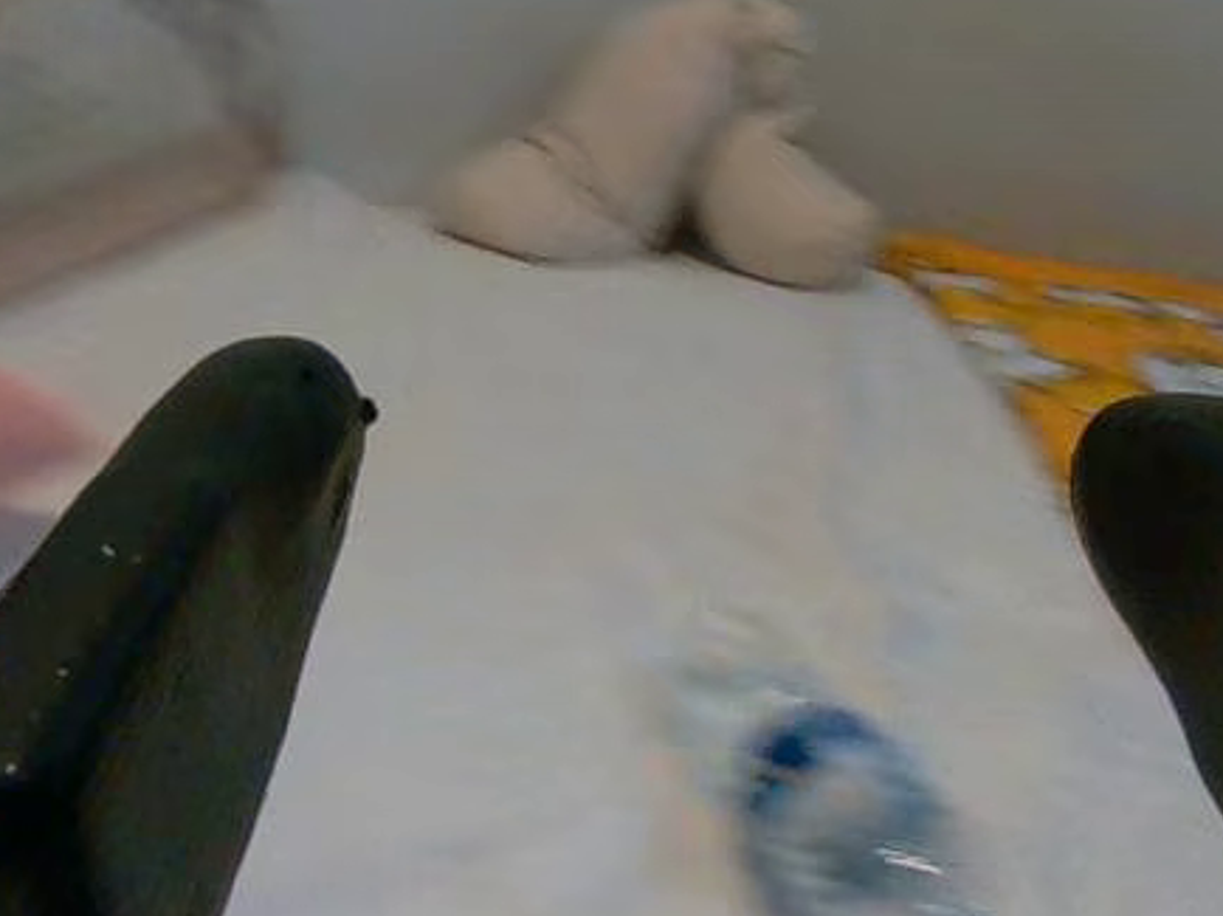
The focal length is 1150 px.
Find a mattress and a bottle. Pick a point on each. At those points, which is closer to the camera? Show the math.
Mattress: at (483, 663), depth ≈ 50.4 cm
Bottle: at (846, 861), depth ≈ 38.4 cm
Comparison: 38.4 < 50.4
Answer: bottle
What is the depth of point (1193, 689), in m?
0.088
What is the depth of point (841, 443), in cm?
80.7
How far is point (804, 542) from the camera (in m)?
0.663
